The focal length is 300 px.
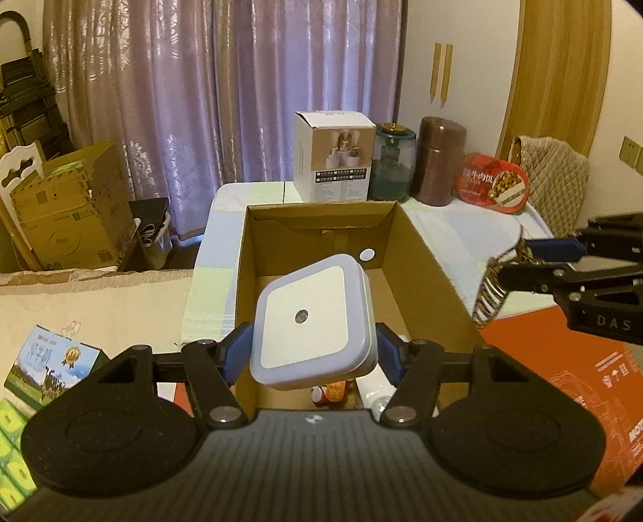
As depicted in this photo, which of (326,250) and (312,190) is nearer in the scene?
(326,250)

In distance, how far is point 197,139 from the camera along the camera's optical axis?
137.9cm

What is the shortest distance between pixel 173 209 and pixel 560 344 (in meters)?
1.784

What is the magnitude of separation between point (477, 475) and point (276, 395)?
31.3 centimetres

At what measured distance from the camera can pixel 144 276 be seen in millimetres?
827

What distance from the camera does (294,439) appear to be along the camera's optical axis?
0.172ft

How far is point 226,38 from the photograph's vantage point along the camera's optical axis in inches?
39.76

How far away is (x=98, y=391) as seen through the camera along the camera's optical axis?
0.187 ft

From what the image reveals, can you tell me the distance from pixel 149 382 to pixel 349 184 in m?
0.571

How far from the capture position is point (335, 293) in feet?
0.441

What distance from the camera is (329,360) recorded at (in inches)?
4.51

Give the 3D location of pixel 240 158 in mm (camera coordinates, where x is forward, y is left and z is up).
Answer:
(1420, 368, 485)

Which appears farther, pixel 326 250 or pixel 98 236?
pixel 98 236

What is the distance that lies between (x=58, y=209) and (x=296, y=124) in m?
0.845

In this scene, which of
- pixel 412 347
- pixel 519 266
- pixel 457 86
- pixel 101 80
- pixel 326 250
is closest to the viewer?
pixel 412 347

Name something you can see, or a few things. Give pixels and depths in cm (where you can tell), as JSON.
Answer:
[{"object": "white product box", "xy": [332, 157], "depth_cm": 54.6}, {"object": "square white night light", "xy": [314, 321], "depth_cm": 13.0}, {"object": "clip", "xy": [490, 297], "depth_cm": 18.4}, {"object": "brown canister", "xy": [440, 161], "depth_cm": 59.8}, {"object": "open cardboard box", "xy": [426, 257], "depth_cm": 33.2}, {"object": "glass jar", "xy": [392, 165]}]

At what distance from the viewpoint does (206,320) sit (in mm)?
398

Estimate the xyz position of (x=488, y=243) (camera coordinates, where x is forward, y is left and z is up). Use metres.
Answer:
(0.556, -0.365, 0.024)
